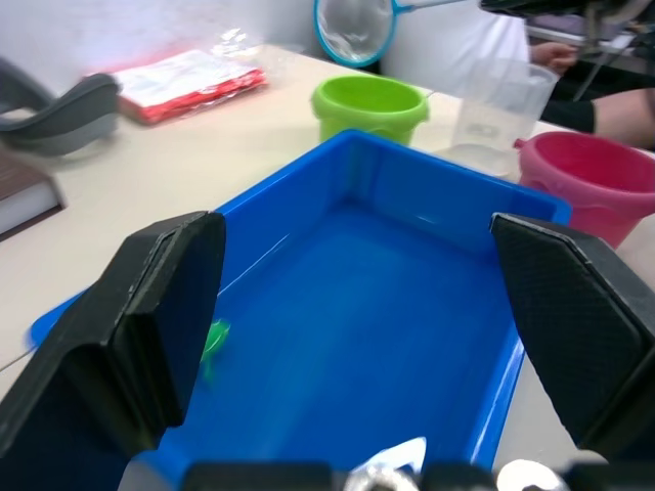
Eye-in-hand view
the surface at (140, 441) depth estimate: 6.5cm.
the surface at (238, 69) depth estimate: 59.8cm.
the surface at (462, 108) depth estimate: 43.7cm.
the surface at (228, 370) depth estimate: 22.3cm.
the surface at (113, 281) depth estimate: 6.1cm.
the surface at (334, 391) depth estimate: 22.0cm.
